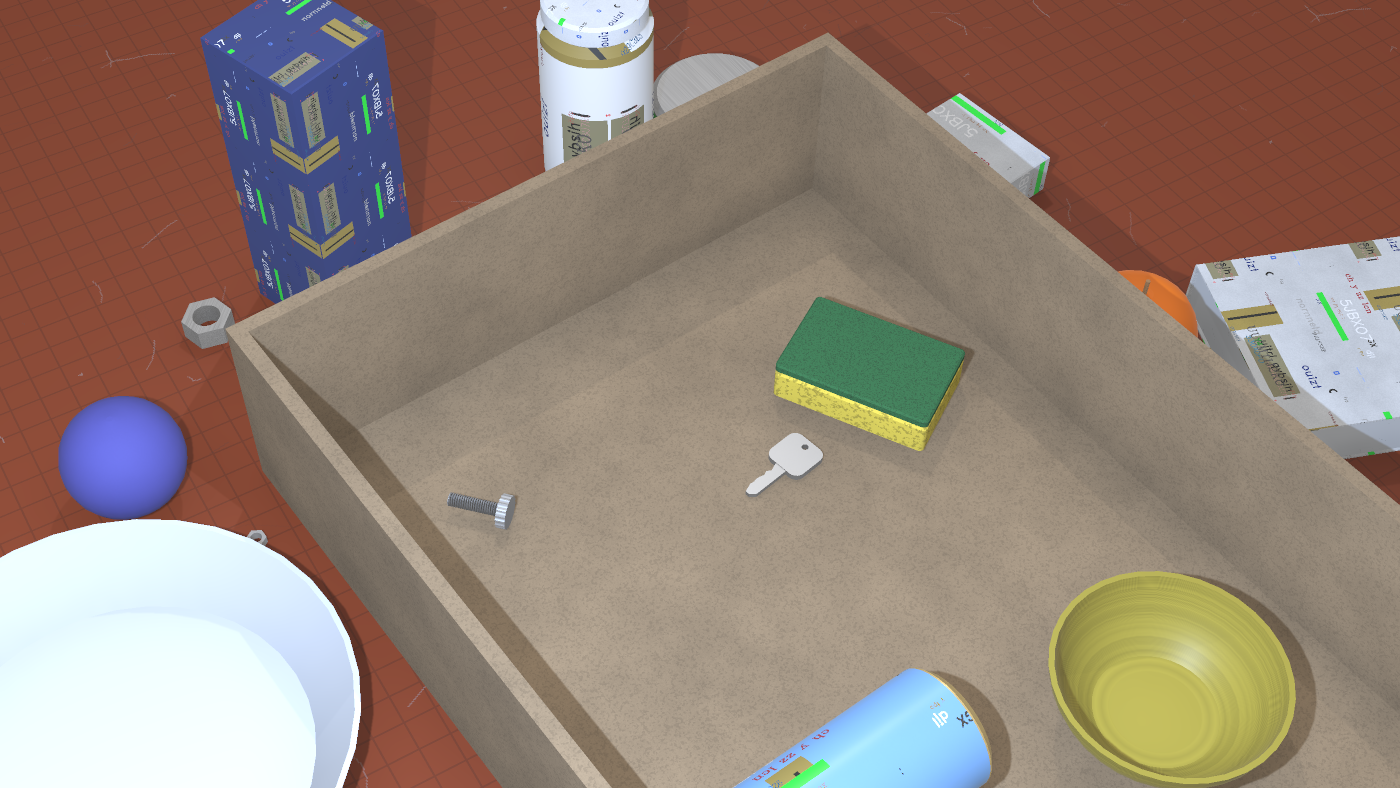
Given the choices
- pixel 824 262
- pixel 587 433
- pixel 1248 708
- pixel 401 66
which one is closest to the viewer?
pixel 1248 708

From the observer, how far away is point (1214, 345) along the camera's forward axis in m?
1.110

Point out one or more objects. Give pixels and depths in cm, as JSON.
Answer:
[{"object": "sponge", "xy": [868, 373], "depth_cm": 105.7}, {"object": "key", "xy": [788, 462], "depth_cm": 104.6}]

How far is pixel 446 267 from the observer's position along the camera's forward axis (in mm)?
1015

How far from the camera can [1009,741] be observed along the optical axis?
3.089ft

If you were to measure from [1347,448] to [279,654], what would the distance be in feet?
1.979

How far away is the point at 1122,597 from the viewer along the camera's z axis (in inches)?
37.91

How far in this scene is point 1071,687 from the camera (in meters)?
0.945

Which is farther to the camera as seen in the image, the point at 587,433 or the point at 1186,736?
the point at 587,433

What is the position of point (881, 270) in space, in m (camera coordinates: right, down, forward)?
(0.112, -0.076, 1.147)

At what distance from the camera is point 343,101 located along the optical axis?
3.229 feet

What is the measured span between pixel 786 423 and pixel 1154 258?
27.2 centimetres

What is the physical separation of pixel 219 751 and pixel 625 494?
25.6 centimetres

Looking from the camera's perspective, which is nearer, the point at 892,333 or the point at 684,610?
the point at 684,610

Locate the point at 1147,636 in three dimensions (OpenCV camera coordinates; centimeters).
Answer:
(23.3, 12.6, 97.0)

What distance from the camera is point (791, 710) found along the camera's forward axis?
0.950m

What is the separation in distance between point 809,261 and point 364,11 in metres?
0.383

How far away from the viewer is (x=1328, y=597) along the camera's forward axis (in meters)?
0.959
